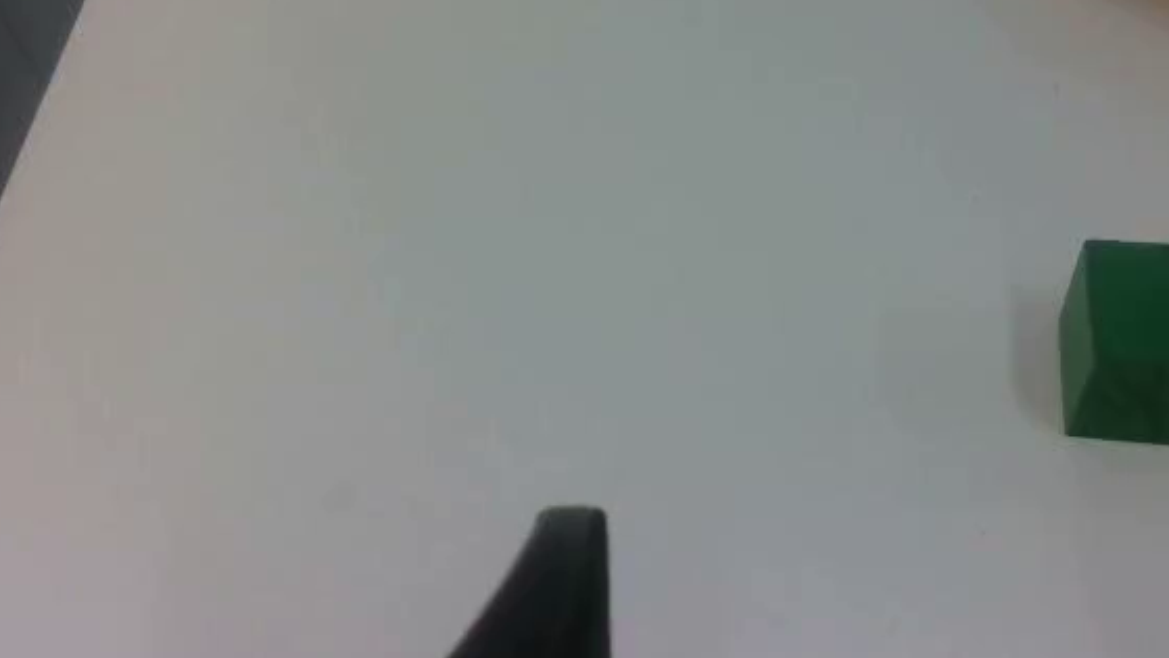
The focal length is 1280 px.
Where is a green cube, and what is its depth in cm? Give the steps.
Pixel: (1153, 341)
Edge pixels: (1151, 443), (1161, 243)
Apparent size = sqrt((1161 - 1151)^2 + (443 - 243)^2) = 200 px
Physical size ≈ 6.8 cm
Depth = focal length * physical size / apparent size = 1280 * 6.8 / 200 = 43.5 cm
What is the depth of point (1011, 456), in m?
0.440
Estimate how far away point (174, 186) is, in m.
0.550
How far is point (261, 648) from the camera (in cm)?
41.5
